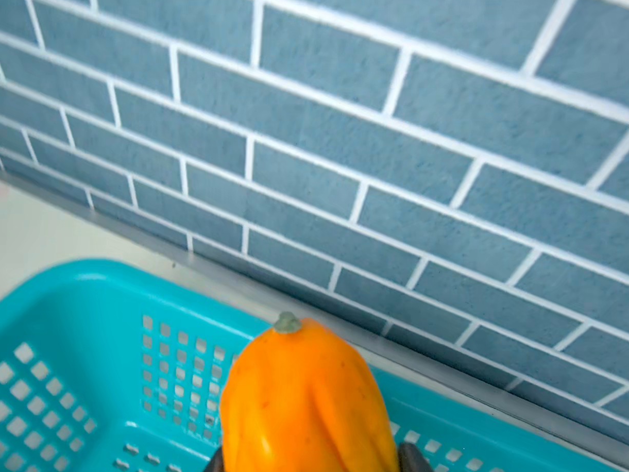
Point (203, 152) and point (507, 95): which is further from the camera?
point (203, 152)
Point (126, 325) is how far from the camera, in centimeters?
18.9
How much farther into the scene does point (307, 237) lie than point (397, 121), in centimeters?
7.7
